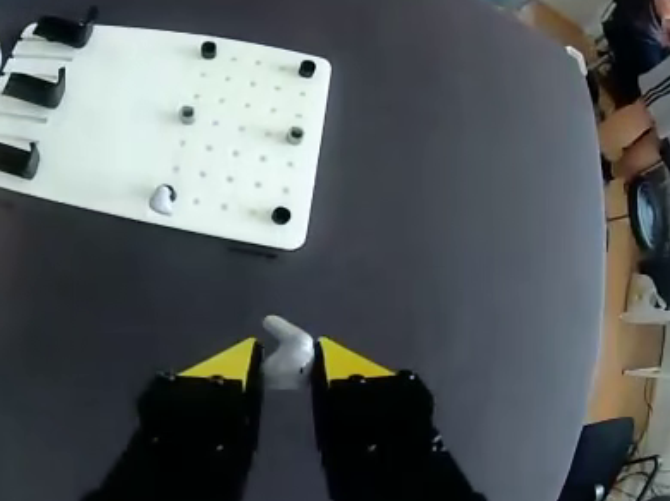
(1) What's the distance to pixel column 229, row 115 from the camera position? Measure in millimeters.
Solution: Looks like 246 millimeters.
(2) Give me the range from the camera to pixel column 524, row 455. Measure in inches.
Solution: It's roughly 11.9 inches from the lens.
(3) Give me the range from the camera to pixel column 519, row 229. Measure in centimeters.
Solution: It's about 31.6 centimeters away.
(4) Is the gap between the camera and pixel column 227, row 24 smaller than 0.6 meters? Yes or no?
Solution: Yes
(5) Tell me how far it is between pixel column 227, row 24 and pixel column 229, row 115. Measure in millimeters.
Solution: roughly 95 millimeters
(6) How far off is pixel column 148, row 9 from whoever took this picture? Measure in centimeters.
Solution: Close to 23.9 centimeters.
